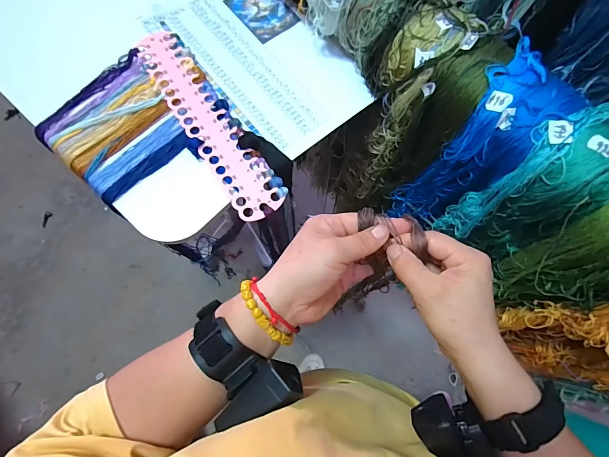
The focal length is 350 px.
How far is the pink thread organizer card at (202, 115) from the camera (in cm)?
42.6
